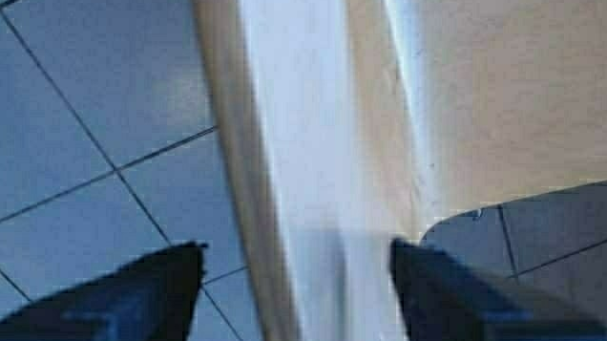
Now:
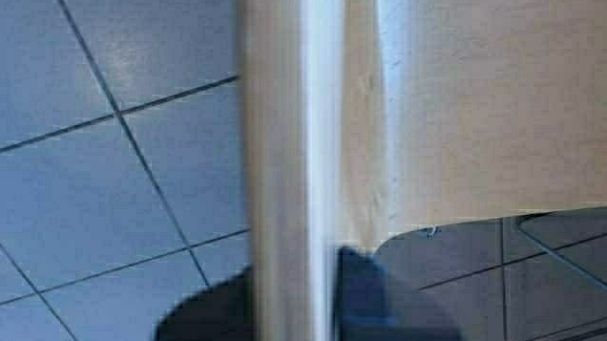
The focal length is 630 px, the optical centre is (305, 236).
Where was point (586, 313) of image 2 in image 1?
out of view
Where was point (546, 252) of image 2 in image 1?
out of view
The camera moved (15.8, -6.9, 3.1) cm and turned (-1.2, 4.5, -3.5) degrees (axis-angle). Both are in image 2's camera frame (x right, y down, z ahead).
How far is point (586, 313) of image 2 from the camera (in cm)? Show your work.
Match in image 1: out of view, so can't triangulate
Depth ≈ 133.8 cm
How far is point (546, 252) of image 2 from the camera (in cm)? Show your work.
Match in image 1: out of view, so can't triangulate
Depth ≈ 120.1 cm
